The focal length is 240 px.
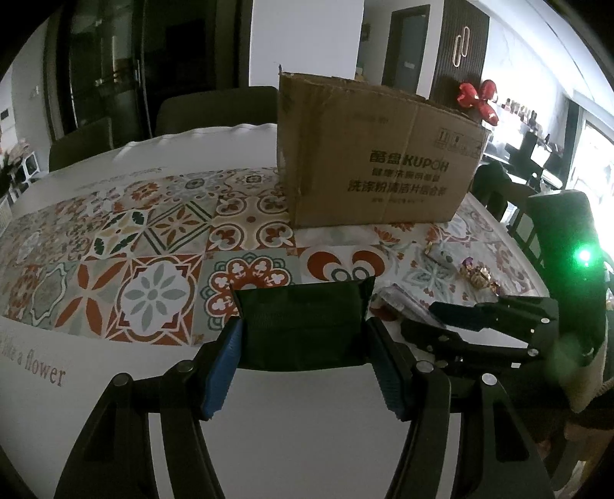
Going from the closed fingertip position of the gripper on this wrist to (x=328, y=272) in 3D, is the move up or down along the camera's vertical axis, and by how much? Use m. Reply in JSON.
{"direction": "up", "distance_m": 0.025}

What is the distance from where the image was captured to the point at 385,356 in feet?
0.277

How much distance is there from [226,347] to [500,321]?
0.183 m

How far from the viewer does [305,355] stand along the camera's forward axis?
0.347 ft

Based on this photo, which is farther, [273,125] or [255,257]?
[273,125]

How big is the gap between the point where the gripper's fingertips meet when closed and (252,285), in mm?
82

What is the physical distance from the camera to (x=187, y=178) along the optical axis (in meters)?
0.328

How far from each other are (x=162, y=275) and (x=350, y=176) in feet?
0.661

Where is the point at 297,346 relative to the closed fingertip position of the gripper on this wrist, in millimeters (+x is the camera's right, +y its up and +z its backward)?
(-3, -5, 24)

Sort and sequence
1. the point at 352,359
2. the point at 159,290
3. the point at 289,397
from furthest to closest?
the point at 159,290
the point at 289,397
the point at 352,359

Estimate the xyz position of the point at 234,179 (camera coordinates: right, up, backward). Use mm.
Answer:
(-104, 121, -326)

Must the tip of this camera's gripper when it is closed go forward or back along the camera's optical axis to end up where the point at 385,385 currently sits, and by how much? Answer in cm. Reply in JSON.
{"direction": "back", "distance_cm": 5.0}

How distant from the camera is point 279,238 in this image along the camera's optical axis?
0.792 feet

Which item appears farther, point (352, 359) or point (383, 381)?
point (352, 359)

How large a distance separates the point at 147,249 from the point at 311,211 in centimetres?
18.4

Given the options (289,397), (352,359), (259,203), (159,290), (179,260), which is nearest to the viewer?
(352,359)

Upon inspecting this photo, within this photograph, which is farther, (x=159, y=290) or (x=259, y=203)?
(x=259, y=203)

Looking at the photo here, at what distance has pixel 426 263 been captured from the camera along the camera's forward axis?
23.3 centimetres

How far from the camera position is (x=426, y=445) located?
39 mm

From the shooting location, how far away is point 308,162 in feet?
0.633

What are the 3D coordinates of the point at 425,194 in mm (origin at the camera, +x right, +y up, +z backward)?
(143, 78, -243)

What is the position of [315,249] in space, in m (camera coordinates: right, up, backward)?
(0.011, 0.011, -0.234)

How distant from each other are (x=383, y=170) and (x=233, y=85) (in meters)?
1.366

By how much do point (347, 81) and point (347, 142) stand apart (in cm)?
16.0

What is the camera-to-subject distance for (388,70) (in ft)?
7.709

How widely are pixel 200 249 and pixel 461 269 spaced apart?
28.2 cm

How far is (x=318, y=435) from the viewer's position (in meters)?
0.120
